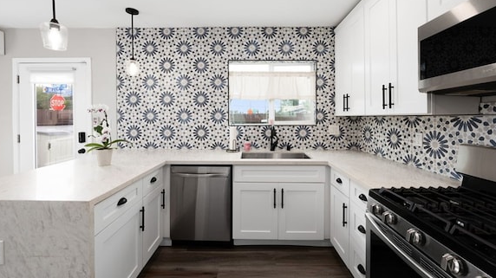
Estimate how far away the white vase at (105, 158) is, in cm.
210.9
